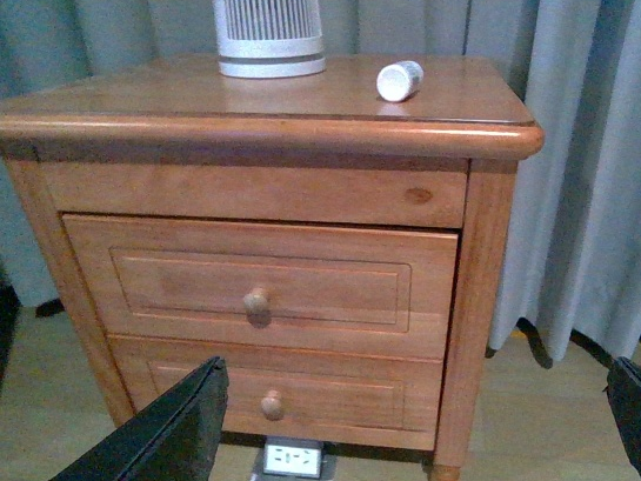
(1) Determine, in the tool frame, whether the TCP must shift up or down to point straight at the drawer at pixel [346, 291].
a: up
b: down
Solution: b
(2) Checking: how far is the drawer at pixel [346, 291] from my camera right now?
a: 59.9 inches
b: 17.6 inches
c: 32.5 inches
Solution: b
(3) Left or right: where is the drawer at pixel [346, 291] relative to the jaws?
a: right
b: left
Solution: b
